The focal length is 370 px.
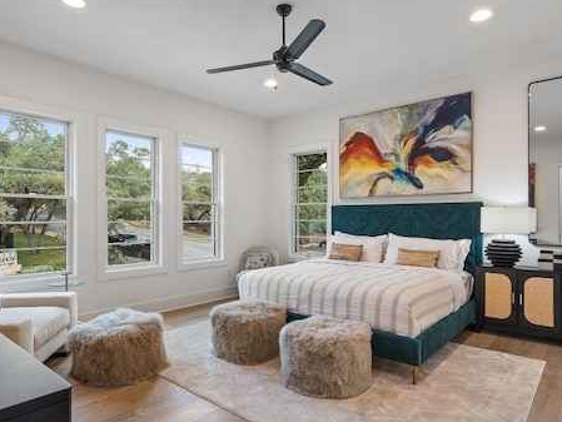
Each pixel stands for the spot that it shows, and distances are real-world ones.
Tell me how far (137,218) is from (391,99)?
12.4 feet

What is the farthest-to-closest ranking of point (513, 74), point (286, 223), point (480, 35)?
point (286, 223)
point (513, 74)
point (480, 35)

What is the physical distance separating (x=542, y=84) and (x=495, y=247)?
5.98ft

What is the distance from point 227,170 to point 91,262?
7.99 ft

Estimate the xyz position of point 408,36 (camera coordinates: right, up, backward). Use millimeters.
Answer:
(1215, 1661, -3629)

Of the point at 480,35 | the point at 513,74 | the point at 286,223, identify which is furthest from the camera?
the point at 286,223

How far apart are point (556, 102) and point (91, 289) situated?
5.49 m

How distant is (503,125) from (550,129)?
1.44 ft

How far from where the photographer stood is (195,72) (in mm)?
4369

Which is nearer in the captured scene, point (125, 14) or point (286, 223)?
point (125, 14)

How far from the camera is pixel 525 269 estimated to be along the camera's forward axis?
3.85 metres

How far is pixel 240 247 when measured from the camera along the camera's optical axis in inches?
237

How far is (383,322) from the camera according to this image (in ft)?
9.57

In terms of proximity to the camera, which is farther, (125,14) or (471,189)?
(471,189)

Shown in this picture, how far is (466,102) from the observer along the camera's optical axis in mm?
4562

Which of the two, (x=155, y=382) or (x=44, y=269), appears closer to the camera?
(x=155, y=382)

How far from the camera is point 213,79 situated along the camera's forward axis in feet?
15.1

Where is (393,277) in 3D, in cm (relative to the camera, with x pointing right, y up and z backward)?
(106, -63, -352)

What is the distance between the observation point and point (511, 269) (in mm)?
3906

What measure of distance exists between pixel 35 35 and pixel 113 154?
1458 mm

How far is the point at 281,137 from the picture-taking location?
6.40 metres

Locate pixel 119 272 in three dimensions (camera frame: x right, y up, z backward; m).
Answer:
(-1.97, -0.75, -4.41)

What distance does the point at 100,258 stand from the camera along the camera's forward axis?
13.9ft
